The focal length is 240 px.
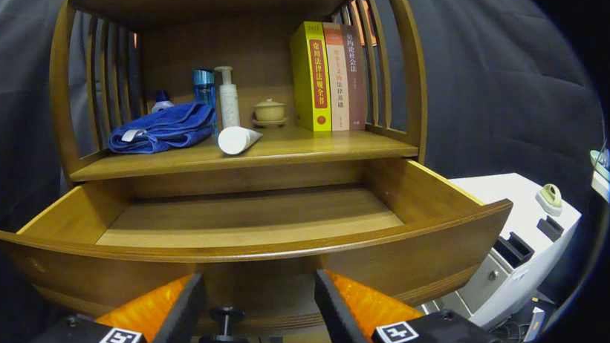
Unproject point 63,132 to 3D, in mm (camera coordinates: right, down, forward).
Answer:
(-340, -74, 216)

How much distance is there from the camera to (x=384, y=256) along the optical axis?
148 mm

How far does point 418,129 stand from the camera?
32.2cm

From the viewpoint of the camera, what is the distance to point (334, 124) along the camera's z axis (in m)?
0.482

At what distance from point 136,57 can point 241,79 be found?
283 mm

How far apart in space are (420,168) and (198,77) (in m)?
0.482

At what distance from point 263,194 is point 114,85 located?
0.409 metres

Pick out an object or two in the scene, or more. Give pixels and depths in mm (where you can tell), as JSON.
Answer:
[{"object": "white machine", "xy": [519, 247]}, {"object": "small lidded cup", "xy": [269, 110], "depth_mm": 526}, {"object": "folded blue towel", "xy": [164, 128], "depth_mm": 340}, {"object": "white pump bottle", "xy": [227, 96], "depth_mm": 521}, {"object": "countertop", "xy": [311, 147], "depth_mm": 333}, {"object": "white tube", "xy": [238, 140], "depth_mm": 284}]

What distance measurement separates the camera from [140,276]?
118 mm

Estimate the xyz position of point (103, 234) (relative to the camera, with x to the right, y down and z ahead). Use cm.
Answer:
(-31.7, 11.7, 27.9)

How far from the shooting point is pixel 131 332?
5.3 centimetres

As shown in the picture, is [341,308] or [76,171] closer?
[341,308]

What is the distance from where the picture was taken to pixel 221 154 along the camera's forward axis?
30.3 centimetres

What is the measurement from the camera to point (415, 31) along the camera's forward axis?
265mm

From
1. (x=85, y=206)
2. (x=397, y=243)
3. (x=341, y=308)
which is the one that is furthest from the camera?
(x=85, y=206)

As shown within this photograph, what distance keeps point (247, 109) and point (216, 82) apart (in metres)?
0.110

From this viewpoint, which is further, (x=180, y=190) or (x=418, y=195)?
(x=180, y=190)

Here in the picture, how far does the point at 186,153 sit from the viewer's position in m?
0.318
